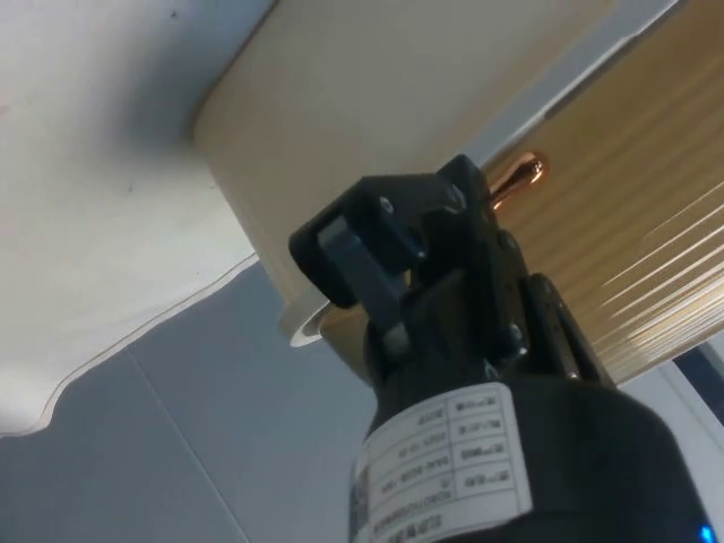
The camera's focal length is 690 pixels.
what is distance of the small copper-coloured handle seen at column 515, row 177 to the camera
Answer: 285 mm.
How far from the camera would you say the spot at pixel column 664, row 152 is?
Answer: 270 mm.
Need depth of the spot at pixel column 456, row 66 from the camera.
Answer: 286 mm.
